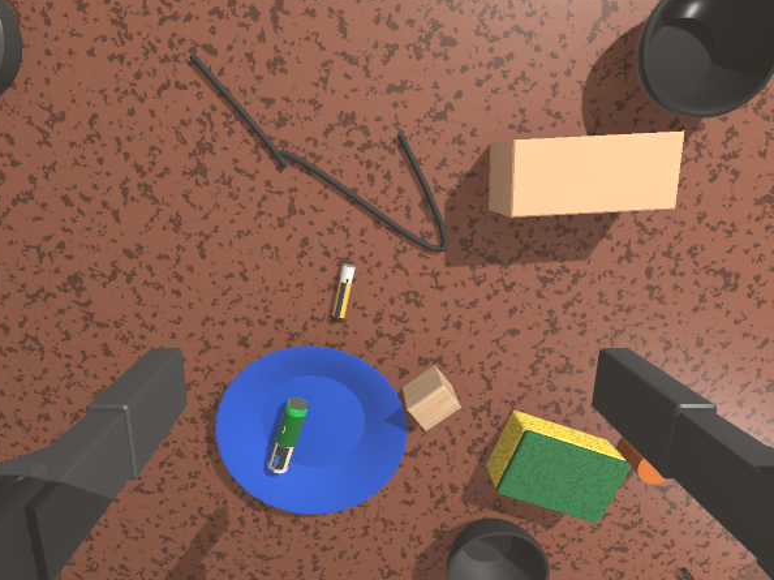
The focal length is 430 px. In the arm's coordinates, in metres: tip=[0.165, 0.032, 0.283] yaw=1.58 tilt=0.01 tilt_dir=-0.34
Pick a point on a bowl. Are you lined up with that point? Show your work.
Bowl: pixel (709, 42)
Going straight down, the gripper lands at: (366, 232)
Gap right in the picture ≈ 0.247 m
Gap up in the picture ≈ 0.143 m
Picture right, in the arm's axes = (cos(yaw), sin(yaw)) = (cos(1.58), sin(1.58)) = (-0.009, 1.000)
Picture up, in the arm's axes = (-sin(yaw), cos(yaw)) = (-1.000, -0.009)
Move = gap right * picture right + gap up * picture up = 0.247 * (-0.009, 1.000) + 0.143 * (-1.000, -0.009) = (-0.145, 0.246) m
Goal = tip + move = (0.165, 0.032) + (-0.145, 0.246) = (0.020, 0.278) m
Length of the move = sqrt((-0.145)^2 + 0.246^2) = 0.286 m
Lined up (within 0.02 m)? 0.286 >= 0.02, so no
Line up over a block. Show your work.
Block: pixel (430, 398)
Going straight down, the gripper lands at: (366, 232)
Gap right in the picture ≈ 0.052 m
Gap up in the picture ≈ -0.125 m
Picture right, in the arm's axes = (cos(yaw), sin(yaw)) = (cos(1.58), sin(1.58)) = (-0.009, 1.000)
Picture up, in the arm's axes = (-sin(yaw), cos(yaw)) = (-1.000, -0.009)
Move = gap right * picture right + gap up * picture up = 0.052 * (-0.009, 1.000) + (-0.125) * (-1.000, -0.009) = (0.125, 0.053) m
Goal = tip + move = (0.165, 0.032) + (0.125, 0.053) = (0.290, 0.085) m
Length of the move = sqrt(0.125^2 + 0.053^2) = 0.136 m
Lined up before the move (within 0.02 m)? 0.136 >= 0.02, so no
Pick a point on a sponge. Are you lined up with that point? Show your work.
Sponge: pixel (557, 467)
Going straight down, the gripper lands at: (366, 232)
Gap right in the picture ≈ 0.161 m
Gap up in the picture ≈ -0.190 m
Picture right, in the arm's axes = (cos(yaw), sin(yaw)) = (cos(1.58), sin(1.58)) = (-0.009, 1.000)
Picture up, in the arm's axes = (-sin(yaw), cos(yaw)) = (-1.000, -0.009)
Move = gap right * picture right + gap up * picture up = 0.161 * (-0.009, 1.000) + (-0.190) * (-1.000, -0.009) = (0.189, 0.163) m
Goal = tip + move = (0.165, 0.032) + (0.189, 0.163) = (0.354, 0.195) m
Length of the move = sqrt(0.189^2 + 0.163^2) = 0.250 m
Lined up (within 0.02 m)? 0.250 >= 0.02, so no
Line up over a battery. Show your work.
Battery: pixel (343, 291)
Going straight down, the gripper lands at: (366, 232)
Gap right in the picture ≈ -0.018 m
Gap up in the picture ≈ -0.046 m
Picture right, in the arm's axes = (cos(yaw), sin(yaw)) = (cos(1.58), sin(1.58)) = (-0.009, 1.000)
Picture up, in the arm's axes = (-sin(yaw), cos(yaw)) = (-1.000, -0.009)
Move = gap right * picture right + gap up * picture up = -0.018 * (-0.009, 1.000) + (-0.046) * (-1.000, -0.009) = (0.046, -0.018) m
Goal = tip + move = (0.165, 0.032) + (0.046, -0.018) = (0.211, 0.014) m
Length of the move = sqrt(0.046^2 + (-0.018)^2) = 0.049 m
Lined up before the move (within 0.02 m)? 0.049 >= 0.02, so no
